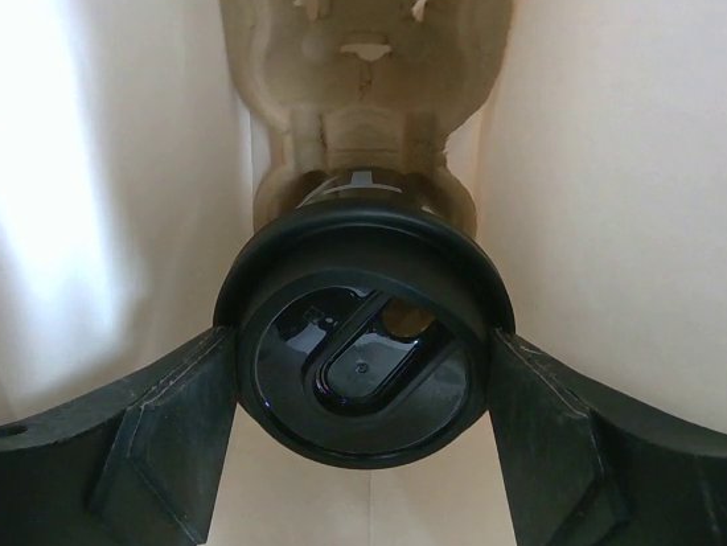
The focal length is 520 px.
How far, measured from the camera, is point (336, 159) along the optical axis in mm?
172

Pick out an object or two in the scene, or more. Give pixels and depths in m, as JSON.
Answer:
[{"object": "takeout coffee", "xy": [364, 377], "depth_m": 0.143}]

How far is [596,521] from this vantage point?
0.261ft

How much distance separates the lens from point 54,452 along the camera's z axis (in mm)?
63

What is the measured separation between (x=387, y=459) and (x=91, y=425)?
0.301 feet

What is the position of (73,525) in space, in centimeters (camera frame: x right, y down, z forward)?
(-3.7, 3.2, 6.7)

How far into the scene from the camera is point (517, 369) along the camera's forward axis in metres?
0.12

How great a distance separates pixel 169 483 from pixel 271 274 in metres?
0.05

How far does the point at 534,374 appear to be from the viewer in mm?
110

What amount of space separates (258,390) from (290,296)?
1.25 inches

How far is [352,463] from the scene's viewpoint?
0.491 feet

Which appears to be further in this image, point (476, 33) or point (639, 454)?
point (476, 33)

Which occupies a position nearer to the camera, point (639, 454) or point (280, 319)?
point (639, 454)

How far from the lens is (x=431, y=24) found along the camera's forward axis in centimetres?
15.6

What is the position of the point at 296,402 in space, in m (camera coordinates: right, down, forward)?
(-0.018, 0.036, 0.145)

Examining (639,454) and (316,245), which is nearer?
(639,454)

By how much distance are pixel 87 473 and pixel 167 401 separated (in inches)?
1.05

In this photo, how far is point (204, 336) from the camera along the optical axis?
136 millimetres
